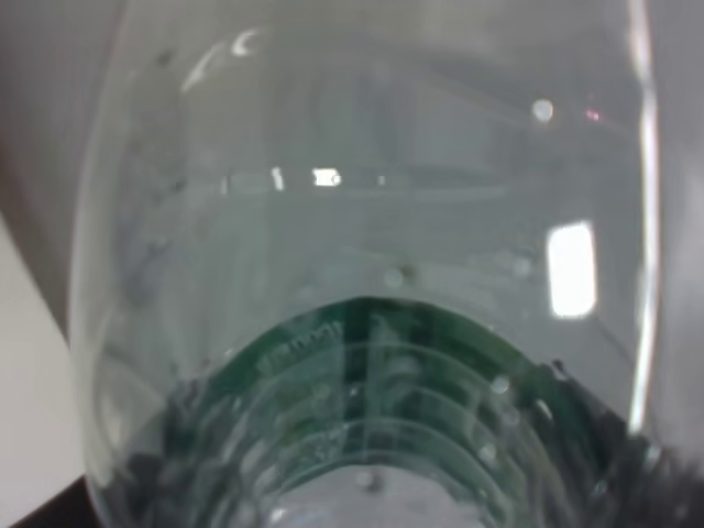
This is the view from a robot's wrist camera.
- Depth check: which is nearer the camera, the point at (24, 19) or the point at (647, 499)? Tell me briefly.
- Looks like the point at (647, 499).
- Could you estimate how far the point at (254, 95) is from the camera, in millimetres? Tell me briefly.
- Depth: 207mm.
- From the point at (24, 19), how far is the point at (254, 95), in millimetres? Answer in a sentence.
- It's about 134mm.
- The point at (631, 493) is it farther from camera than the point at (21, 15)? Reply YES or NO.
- NO
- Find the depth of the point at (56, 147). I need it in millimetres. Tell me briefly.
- Approximately 278mm.
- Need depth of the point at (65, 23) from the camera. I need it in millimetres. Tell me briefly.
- Estimated at 286mm.
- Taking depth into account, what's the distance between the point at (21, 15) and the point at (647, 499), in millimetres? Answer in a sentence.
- They're about 286mm apart.
